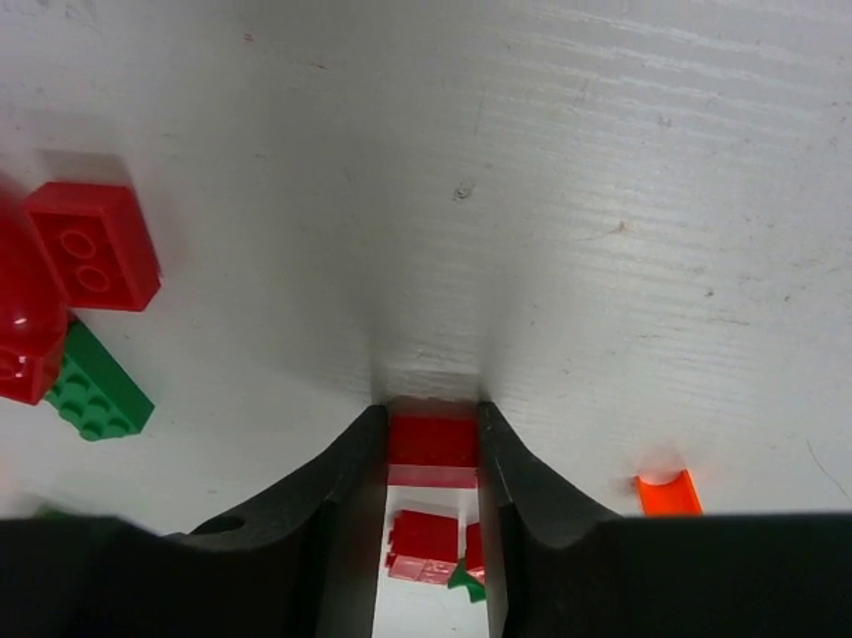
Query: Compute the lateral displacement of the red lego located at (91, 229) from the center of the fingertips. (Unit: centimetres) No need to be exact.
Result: Close to 6 cm left.
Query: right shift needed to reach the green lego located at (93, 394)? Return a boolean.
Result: false
